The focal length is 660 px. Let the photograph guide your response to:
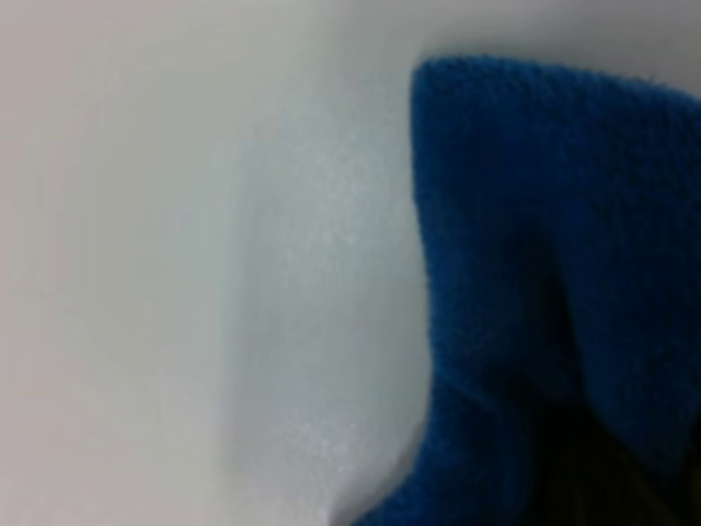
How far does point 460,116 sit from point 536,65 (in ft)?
0.047

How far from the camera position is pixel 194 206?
11.9 centimetres

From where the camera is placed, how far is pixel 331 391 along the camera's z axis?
12.8 centimetres

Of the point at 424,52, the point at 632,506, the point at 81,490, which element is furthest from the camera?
the point at 81,490

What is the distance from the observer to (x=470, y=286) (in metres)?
0.118

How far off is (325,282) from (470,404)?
35mm

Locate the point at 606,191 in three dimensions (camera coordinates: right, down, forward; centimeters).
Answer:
(4.4, -1.3, 11.3)

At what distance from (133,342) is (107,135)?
0.125ft

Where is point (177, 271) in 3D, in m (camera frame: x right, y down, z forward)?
(-0.031, 0.000, 0.123)

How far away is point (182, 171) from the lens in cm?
11.8

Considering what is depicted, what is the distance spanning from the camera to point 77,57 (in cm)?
11.3

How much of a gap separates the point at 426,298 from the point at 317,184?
29 mm

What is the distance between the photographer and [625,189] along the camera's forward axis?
4.41 inches

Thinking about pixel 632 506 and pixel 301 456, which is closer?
pixel 632 506

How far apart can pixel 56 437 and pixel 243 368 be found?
4.0cm

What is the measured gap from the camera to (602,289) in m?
0.114

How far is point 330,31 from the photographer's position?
111 millimetres

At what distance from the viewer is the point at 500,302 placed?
0.386 ft

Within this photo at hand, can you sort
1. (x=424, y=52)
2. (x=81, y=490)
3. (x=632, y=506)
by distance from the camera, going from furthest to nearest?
(x=81, y=490)
(x=424, y=52)
(x=632, y=506)

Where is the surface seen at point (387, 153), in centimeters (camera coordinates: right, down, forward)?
(0.7, -2.0, 11.6)

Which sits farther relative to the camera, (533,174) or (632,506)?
(533,174)

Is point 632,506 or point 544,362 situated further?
point 544,362
